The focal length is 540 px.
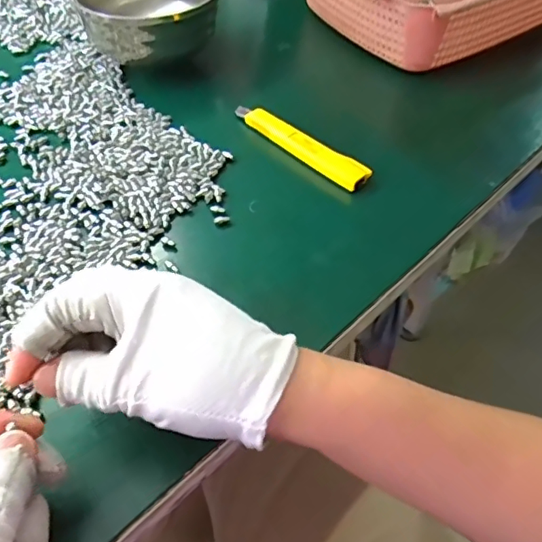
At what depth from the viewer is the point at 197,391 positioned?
0.733 ft

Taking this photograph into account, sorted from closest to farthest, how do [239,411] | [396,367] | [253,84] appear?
[239,411] < [253,84] < [396,367]

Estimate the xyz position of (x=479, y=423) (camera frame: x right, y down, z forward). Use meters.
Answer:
(0.101, 0.074, 0.262)

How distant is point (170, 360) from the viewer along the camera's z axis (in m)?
0.225

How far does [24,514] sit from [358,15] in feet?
1.462

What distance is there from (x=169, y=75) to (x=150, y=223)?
0.677 feet

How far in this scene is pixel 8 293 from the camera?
31.1 centimetres

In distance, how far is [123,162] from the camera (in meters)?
0.390

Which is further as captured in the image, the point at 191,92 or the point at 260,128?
the point at 191,92

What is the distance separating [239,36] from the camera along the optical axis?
665mm

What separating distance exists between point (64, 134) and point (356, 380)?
0.299 m

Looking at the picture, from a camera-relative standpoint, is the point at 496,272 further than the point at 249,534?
Yes

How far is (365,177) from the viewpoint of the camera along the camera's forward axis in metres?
0.380

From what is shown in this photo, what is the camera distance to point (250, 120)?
422 millimetres

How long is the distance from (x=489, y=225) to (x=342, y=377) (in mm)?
681

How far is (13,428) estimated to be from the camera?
209 mm

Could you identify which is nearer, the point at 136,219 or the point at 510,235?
the point at 136,219

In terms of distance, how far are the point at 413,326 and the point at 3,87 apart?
0.931 meters

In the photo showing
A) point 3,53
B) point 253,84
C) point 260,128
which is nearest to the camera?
point 260,128

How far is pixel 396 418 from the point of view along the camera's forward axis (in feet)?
0.803

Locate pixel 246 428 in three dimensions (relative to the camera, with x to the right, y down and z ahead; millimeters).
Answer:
(-10, 66, 225)

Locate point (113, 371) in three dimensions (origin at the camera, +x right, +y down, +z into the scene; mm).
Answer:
(-66, 42, 227)
